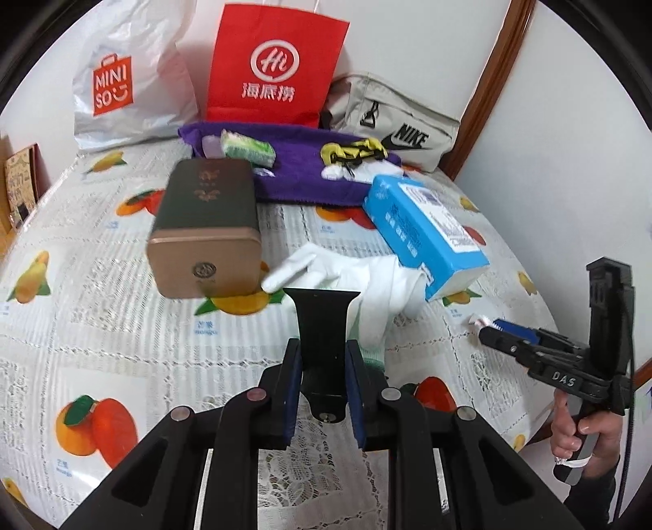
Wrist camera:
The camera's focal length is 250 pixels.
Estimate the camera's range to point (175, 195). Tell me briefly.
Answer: Estimated at 15.7 centimeters.
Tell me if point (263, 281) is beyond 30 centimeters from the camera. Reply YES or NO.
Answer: NO.
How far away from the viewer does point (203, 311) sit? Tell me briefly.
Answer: I'd estimate 17.5 centimeters.
